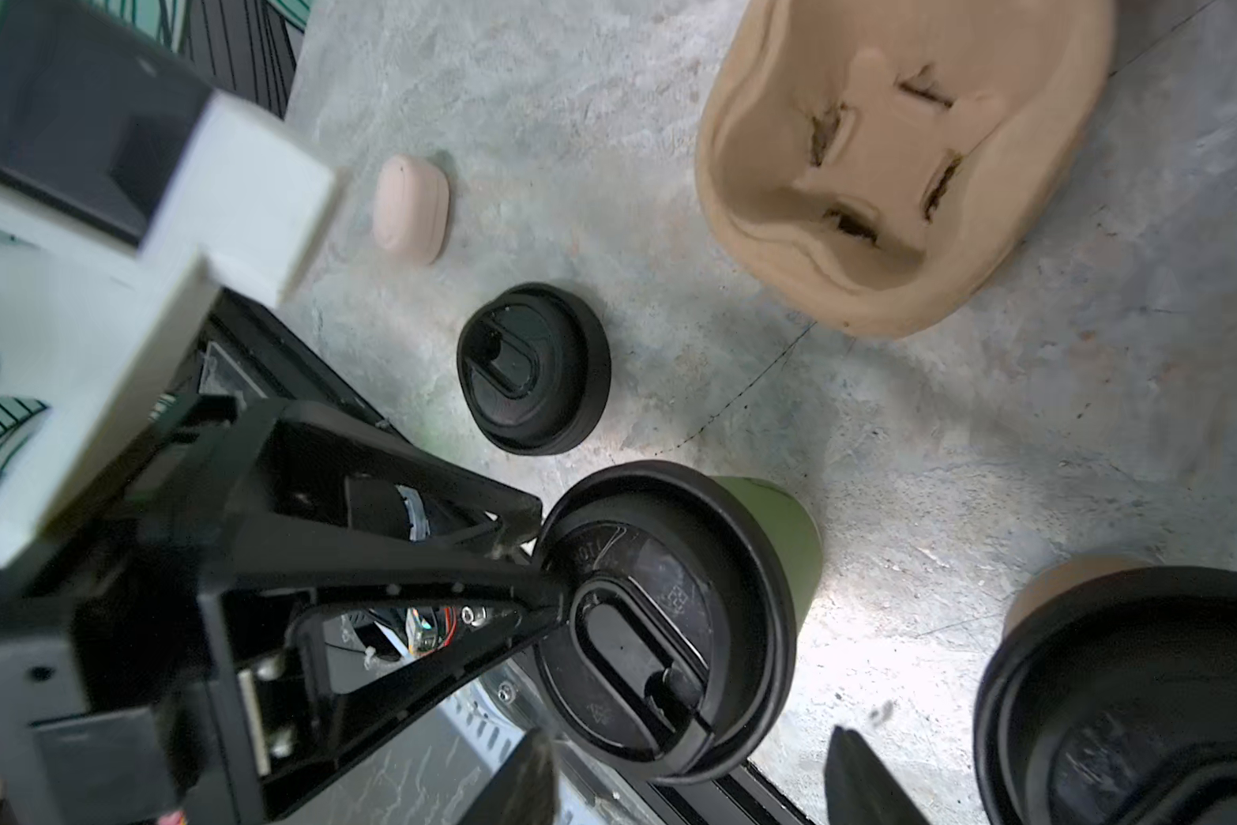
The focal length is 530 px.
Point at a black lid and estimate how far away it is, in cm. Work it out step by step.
Pixel: (532, 352)
Edges: (457, 369), (610, 369)
Apparent span = 610 - 457 = 153 px
Actual span ~ 8.7 cm
Depth = focal length * actual span / apparent span = 530 * 8.7 / 153 = 30.1 cm
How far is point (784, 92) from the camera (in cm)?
18.1
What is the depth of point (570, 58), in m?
0.293
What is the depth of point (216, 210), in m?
0.094
